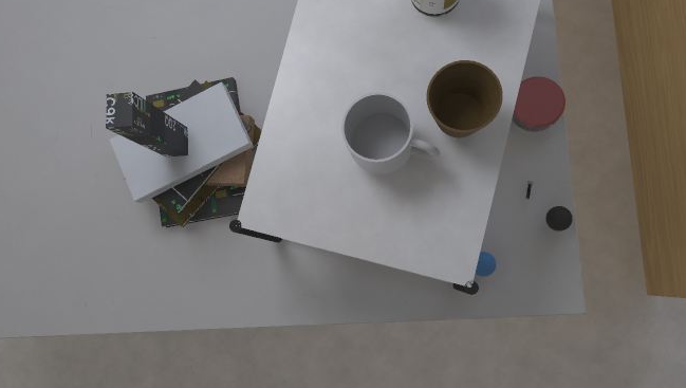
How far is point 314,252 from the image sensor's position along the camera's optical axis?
38.50 inches

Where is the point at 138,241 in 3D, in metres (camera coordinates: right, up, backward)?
(-0.365, -0.085, -1.020)

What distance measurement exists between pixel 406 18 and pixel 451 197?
0.246 metres

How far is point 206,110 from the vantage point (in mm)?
932

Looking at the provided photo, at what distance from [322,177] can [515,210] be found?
14.48 inches

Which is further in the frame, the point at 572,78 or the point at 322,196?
the point at 572,78

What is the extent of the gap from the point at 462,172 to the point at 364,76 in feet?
0.595

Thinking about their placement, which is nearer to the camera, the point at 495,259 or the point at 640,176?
the point at 495,259

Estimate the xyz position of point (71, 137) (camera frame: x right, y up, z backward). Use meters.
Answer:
(-0.507, 0.104, -1.066)

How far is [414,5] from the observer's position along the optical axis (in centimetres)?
75.9

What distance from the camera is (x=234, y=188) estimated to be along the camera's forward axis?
99.2cm

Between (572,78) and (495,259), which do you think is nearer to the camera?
(495,259)

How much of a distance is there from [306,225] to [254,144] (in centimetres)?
29.2

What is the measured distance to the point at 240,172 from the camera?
37.38 inches

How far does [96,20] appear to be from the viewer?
1.093 meters

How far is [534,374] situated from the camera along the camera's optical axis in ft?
5.178

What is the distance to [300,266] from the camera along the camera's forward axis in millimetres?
977

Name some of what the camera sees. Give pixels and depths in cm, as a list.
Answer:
- box (146,125): 78.3 cm
- can (538,104): 93.1 cm
- mug (382,133): 74.6 cm
- cup (464,97): 74.0 cm
